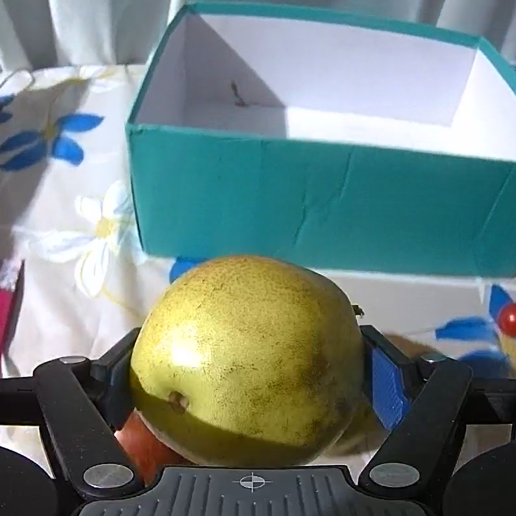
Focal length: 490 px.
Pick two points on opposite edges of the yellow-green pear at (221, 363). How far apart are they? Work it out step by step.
Physical size ≈ 5.9 cm
Opposite edges: (130, 369), (364, 354)
Size in the image = √((364 - 130)² + (369 - 354)²) = 234 px
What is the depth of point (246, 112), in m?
0.47
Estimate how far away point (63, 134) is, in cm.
43.2
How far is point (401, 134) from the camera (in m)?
0.46
